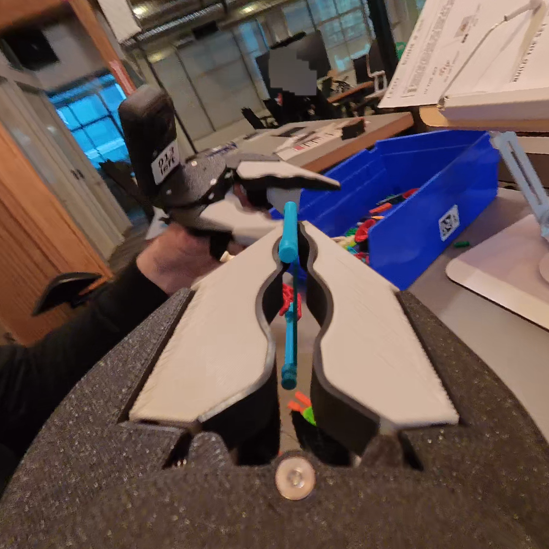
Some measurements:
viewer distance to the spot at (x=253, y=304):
9.1 cm.
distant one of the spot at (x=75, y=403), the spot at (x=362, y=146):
The spot at (x=362, y=146).
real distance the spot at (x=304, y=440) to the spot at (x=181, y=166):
27.8 cm.
